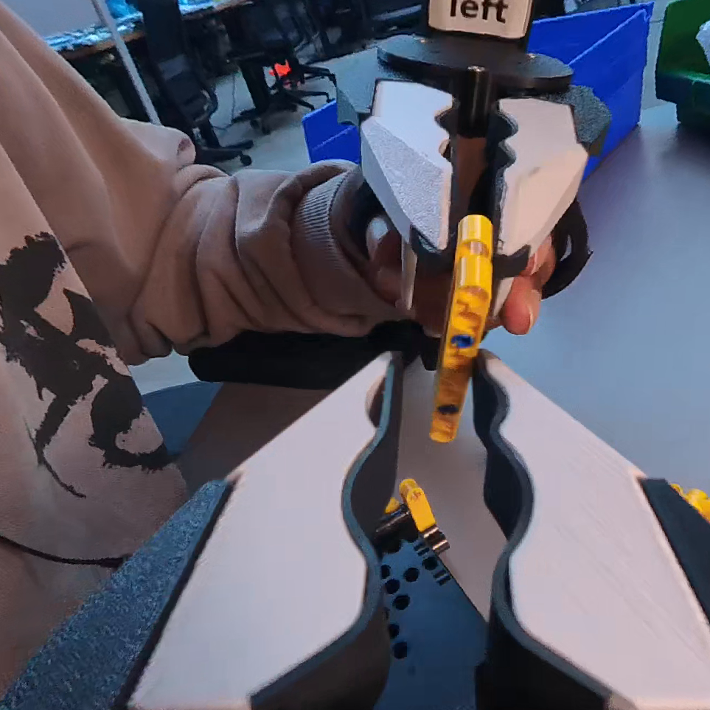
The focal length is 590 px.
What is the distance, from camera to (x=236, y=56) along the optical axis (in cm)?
460.2

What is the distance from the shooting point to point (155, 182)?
394 mm

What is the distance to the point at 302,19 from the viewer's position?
4.821 metres

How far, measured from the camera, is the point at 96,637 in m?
0.072

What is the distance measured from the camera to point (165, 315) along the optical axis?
1.293 feet

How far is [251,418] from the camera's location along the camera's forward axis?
37.2 cm

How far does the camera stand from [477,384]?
12.7cm

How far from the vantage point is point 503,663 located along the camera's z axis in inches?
2.71

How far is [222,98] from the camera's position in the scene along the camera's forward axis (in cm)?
540.3
